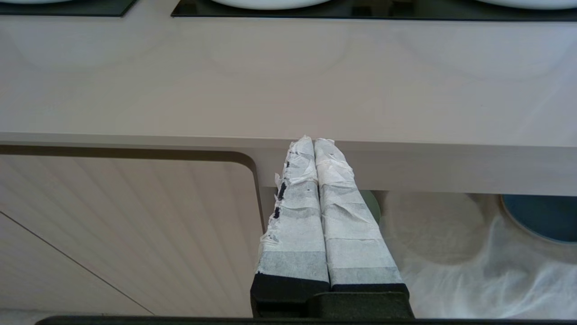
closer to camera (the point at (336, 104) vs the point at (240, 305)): The point at (336, 104).
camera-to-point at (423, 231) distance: 67 cm.
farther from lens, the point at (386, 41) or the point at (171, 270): The point at (171, 270).
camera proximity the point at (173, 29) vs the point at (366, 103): The point at (366, 103).
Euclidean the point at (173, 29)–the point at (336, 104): 29 cm.
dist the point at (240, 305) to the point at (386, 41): 69 cm.
